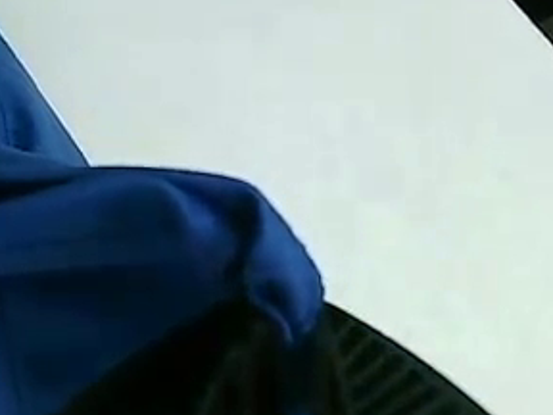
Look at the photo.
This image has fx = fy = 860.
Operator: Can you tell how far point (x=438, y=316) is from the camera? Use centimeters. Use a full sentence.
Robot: The depth of point (x=438, y=316) is 32.2cm.
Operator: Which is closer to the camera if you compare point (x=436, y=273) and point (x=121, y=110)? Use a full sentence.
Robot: From the camera's viewpoint, the closer of point (x=436, y=273) and point (x=121, y=110) is point (x=121, y=110).
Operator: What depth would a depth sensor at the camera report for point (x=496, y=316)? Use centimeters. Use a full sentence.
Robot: Along the camera's viewing axis, point (x=496, y=316) is 33.5cm out.
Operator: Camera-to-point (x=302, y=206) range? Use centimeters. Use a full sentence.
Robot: Point (x=302, y=206) has a depth from the camera of 30.7cm.
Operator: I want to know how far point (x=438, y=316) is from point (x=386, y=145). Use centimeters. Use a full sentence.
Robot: Point (x=386, y=145) lies at a distance from point (x=438, y=316) of about 6.8cm.
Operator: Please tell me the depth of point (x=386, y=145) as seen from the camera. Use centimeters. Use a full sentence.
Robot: The depth of point (x=386, y=145) is 33.3cm.
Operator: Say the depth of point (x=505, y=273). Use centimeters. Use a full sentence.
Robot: The camera sees point (x=505, y=273) at a depth of 34.3cm.
